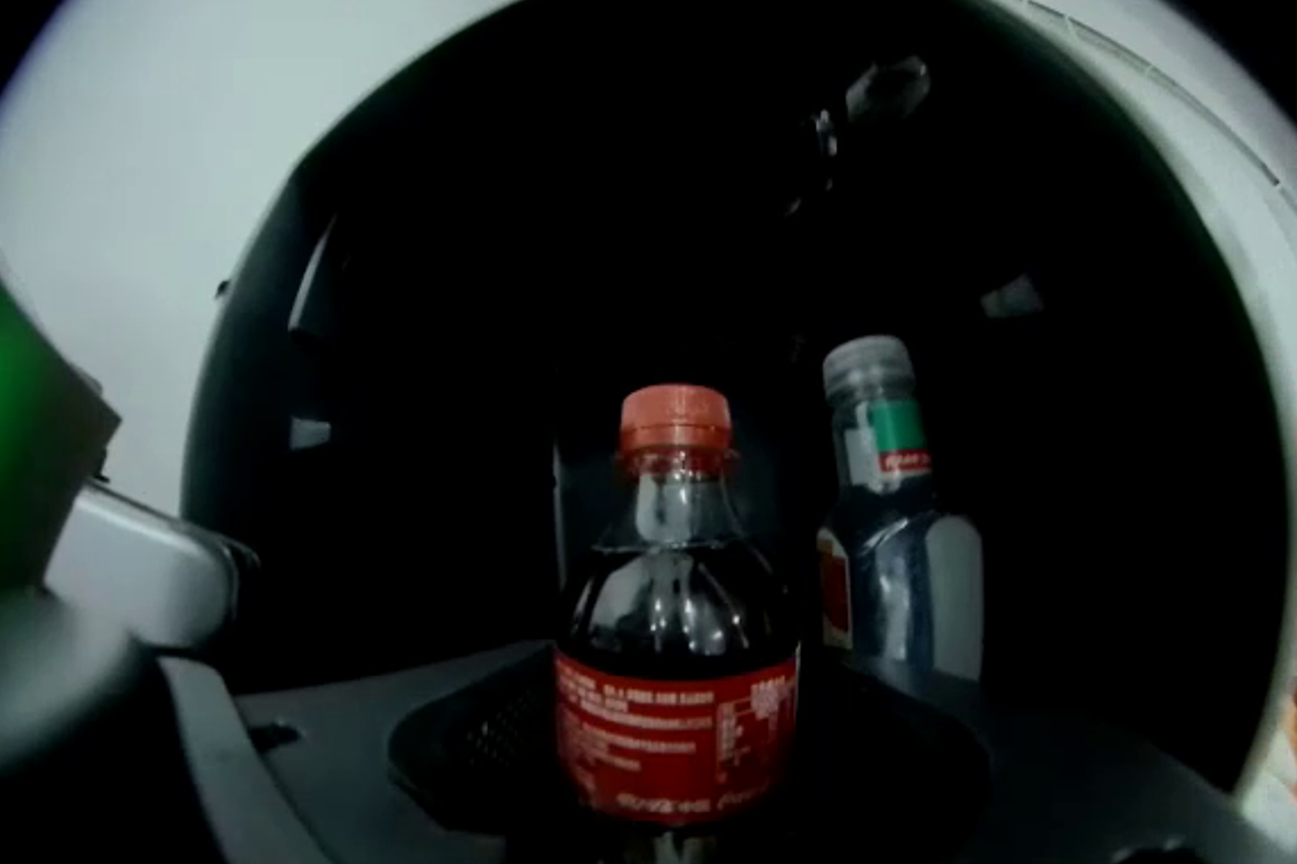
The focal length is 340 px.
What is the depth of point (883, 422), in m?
0.125
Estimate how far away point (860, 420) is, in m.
0.132
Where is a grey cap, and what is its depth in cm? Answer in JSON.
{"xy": [860, 363], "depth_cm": 13.2}
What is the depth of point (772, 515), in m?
0.292
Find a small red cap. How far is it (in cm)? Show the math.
Location: (658, 416)
Edges: (621, 418), (728, 416)
Size in pixels = sqrt((728 - 621)^2 + (418 - 416)^2) = 107 px
Real size ≈ 2.4 cm
Depth = focal length * real size / size in pixels = 340 * 2.4 / 107 = 7.6 cm
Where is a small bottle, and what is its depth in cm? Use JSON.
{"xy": [674, 640], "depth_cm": 5.7}
